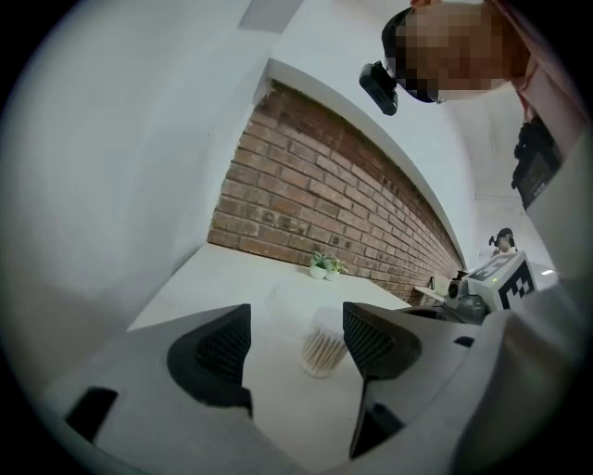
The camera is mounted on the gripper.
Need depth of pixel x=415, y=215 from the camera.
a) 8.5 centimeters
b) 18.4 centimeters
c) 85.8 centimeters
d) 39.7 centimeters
c
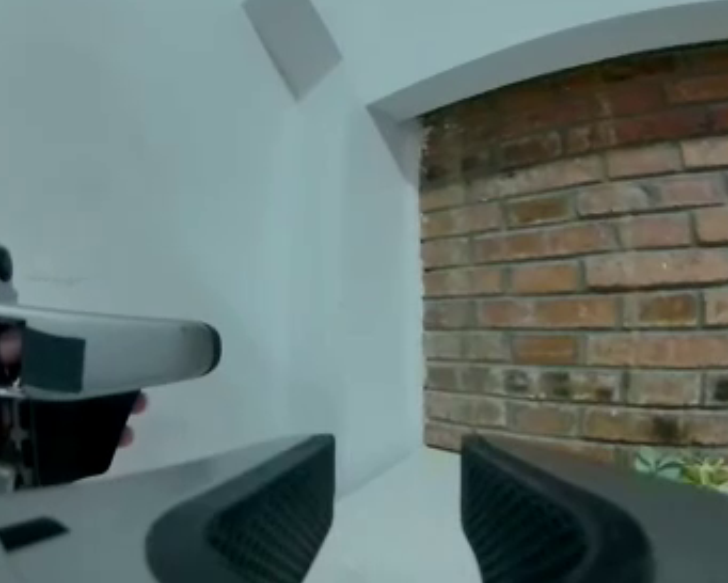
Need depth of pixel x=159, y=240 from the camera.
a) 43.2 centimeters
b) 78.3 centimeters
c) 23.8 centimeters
a
